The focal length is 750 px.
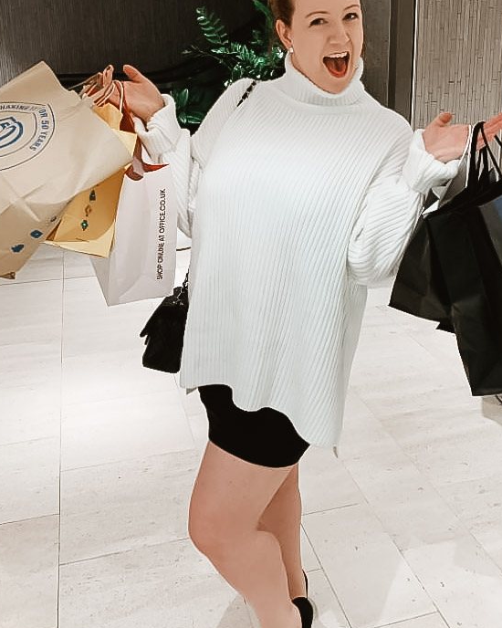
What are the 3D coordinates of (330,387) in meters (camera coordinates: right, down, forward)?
(0.15, 0.14, 1.40)

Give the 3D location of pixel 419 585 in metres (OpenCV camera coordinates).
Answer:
(0.47, 0.76, 2.11)

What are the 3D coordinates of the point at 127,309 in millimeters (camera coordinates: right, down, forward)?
(-704, -24, 4268)

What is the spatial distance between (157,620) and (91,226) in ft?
3.72

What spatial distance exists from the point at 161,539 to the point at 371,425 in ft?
3.35

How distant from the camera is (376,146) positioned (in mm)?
1339

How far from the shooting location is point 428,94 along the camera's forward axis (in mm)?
4580

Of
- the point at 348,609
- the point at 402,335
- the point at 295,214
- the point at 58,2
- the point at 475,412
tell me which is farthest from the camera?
the point at 58,2

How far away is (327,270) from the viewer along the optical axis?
133 centimetres

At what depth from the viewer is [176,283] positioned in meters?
4.92

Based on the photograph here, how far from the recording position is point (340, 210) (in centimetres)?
130

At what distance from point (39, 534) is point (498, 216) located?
176 cm

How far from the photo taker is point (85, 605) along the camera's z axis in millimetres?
2066

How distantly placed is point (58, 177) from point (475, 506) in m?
1.78

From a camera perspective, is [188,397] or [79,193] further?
[188,397]

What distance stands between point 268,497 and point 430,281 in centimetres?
56

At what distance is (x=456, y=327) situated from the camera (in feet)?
4.34

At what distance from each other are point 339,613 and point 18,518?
109 cm

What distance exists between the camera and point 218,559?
1.54 meters

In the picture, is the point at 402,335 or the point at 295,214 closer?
the point at 295,214

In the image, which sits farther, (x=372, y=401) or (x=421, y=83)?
(x=421, y=83)

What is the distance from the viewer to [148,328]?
167 centimetres

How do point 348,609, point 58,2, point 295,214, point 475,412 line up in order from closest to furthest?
point 295,214
point 348,609
point 475,412
point 58,2
